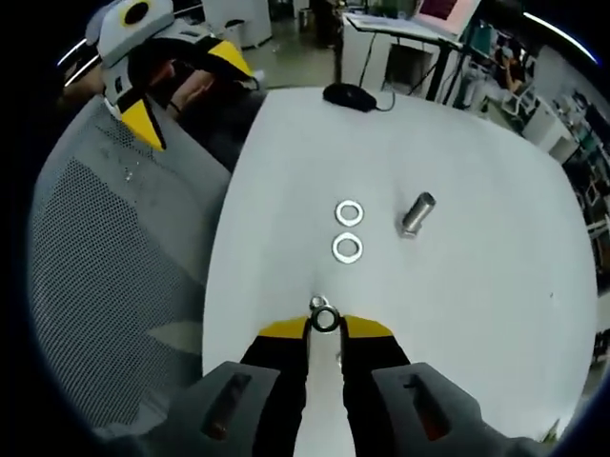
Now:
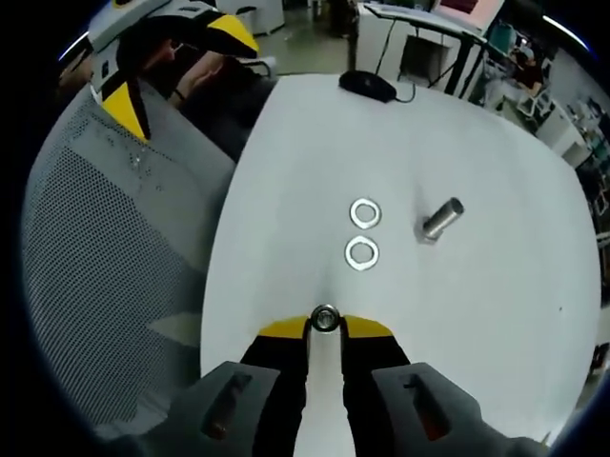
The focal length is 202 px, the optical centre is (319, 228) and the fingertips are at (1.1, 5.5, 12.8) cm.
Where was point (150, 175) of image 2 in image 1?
[152, 186]
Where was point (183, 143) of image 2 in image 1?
[182, 155]
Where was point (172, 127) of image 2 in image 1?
[173, 140]
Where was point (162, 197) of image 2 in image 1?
[163, 208]
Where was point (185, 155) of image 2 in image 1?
[184, 167]
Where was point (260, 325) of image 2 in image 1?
[260, 325]
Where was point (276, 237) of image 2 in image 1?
[270, 240]
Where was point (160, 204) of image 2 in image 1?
[161, 214]
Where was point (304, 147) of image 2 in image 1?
[292, 156]
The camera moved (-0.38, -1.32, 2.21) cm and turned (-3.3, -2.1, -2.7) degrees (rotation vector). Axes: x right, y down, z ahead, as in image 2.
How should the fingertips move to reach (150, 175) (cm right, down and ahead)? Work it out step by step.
Match in image 1: (152, 186)
Lens distortion: too large to triangulate
Depth ≈ 15.4 cm
Right of the camera ≈ -18.3 cm
Down from the camera ≈ -5.6 cm
From the fingertips = (right, down, depth) − fingertips = (-18.3, -5.6, 15.4) − (1.1, 5.5, 12.8) = (-19.4, -11.1, 2.6) cm
Would the fingertips close on that exact spot? no
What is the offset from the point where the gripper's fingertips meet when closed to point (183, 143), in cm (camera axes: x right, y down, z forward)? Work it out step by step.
Match in image 1: (182, 155)
Lens distortion: too large to triangulate
Depth ≈ 18.2 cm
Right of the camera ≈ -16.1 cm
Down from the camera ≈ -10.0 cm
From the fingertips = (right, down, depth) − fingertips = (-16.1, -10.0, 18.2) − (1.1, 5.5, 12.8) = (-17.2, -15.5, 5.4) cm
Would the fingertips close on that exact spot? no
